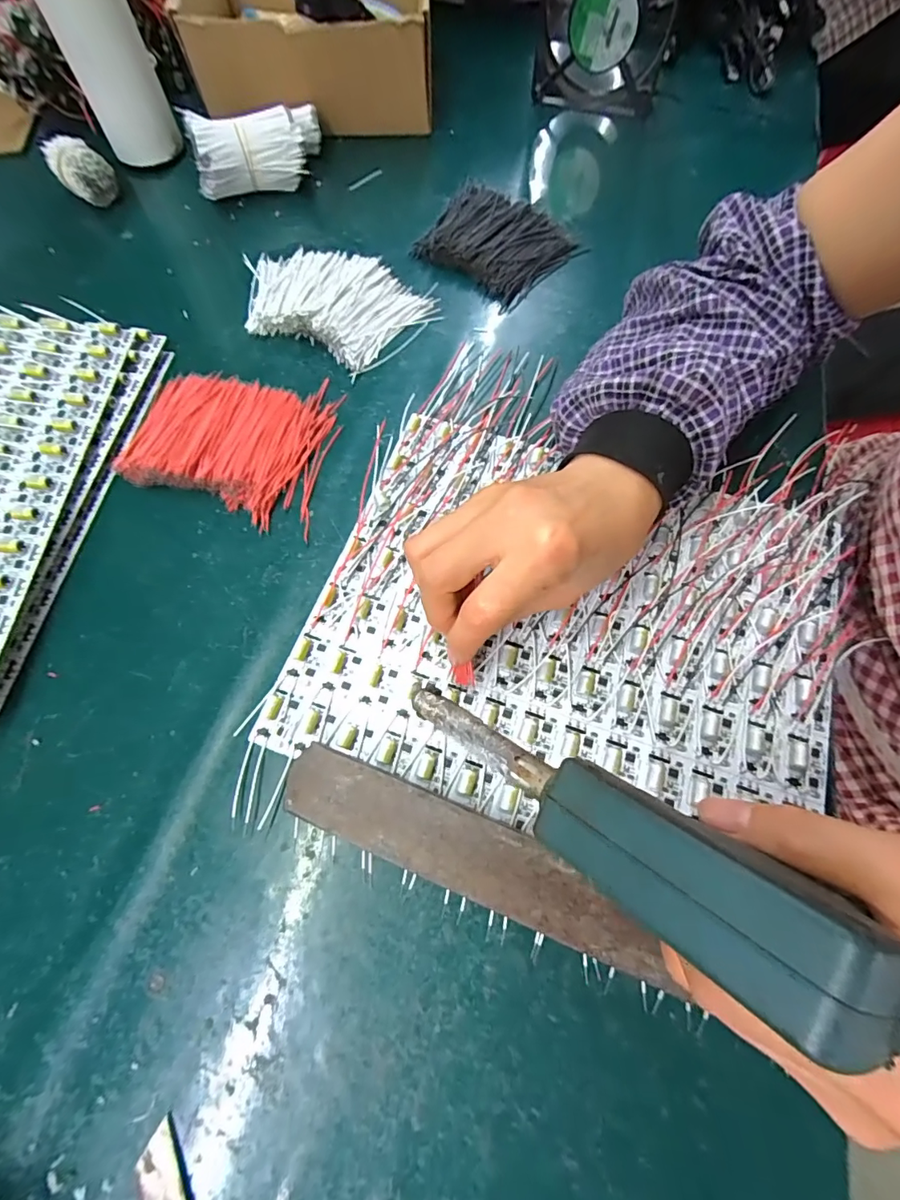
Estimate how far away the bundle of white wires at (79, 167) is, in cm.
43.2
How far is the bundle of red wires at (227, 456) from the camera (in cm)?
33.2
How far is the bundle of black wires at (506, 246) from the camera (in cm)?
40.7
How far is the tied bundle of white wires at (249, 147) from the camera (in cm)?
43.4
